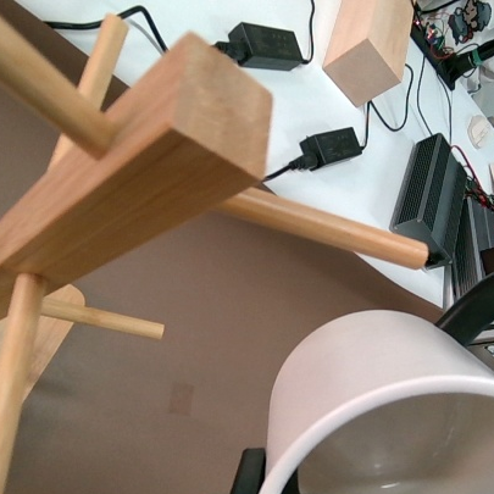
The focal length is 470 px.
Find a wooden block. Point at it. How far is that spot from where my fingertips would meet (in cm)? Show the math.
Where the fingertips would meet: at (270, 476), depth ≈ 16.4 cm
Wooden block: at (371, 35), depth ≈ 71.0 cm
Ahead = object depth − fingertip depth = 71.0 − 16.4 = 54.6 cm
Right of the fingertips ≈ 11.8 cm
Down from the fingertips ≈ -45.9 cm
Straight-line distance = √(ahead² + right² + down²) = √(54.6² + 11.8² + (-45.9)²) = 72.3 cm
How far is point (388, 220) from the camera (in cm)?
81.0
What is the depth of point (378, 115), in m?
0.86
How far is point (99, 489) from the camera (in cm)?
38.6
